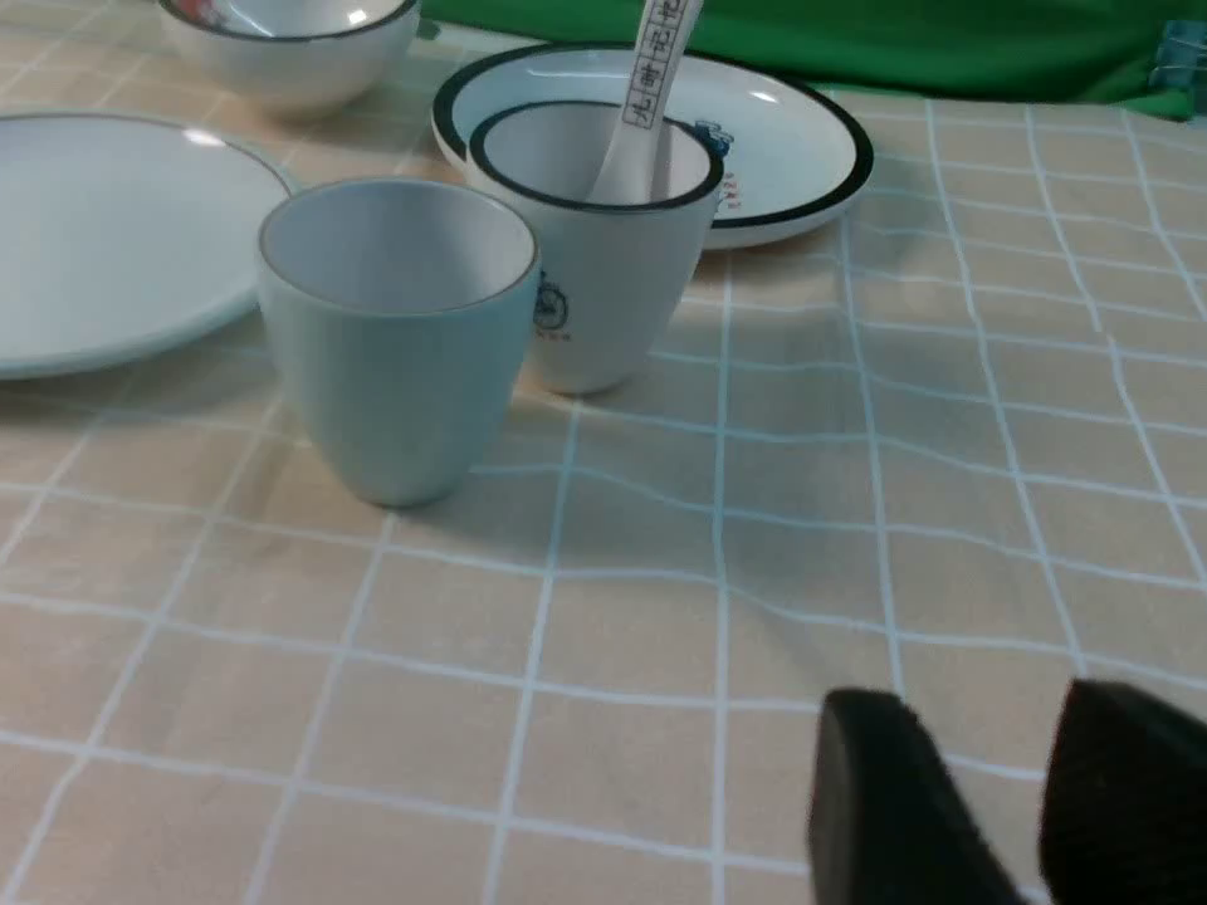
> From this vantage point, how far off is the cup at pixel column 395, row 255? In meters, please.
Approximately 0.331 m
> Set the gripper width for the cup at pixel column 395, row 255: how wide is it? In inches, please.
Approximately 2.6 in
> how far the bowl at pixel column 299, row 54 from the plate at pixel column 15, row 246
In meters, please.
Approximately 0.139 m
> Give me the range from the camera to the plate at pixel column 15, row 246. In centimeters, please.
Approximately 40.9 cm
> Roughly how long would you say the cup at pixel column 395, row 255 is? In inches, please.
Approximately 3.6 in
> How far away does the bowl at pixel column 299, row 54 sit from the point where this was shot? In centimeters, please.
Approximately 46.7 cm
